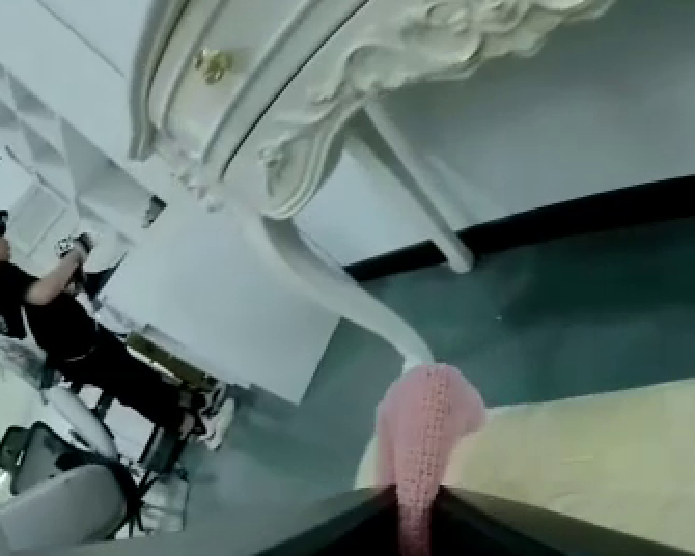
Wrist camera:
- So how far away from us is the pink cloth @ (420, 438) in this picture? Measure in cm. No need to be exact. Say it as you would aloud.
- nine centimetres
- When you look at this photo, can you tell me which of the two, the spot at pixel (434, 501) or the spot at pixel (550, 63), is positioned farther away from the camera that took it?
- the spot at pixel (550, 63)
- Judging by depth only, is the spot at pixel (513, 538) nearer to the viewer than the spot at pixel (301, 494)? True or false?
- true
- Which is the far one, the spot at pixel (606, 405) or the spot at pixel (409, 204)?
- the spot at pixel (409, 204)
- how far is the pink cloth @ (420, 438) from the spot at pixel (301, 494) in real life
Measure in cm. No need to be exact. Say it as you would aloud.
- ninety-six centimetres
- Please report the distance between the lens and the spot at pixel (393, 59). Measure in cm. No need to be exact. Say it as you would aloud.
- twenty-one centimetres
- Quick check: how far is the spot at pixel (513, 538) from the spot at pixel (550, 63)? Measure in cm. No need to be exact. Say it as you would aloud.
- sixty-seven centimetres
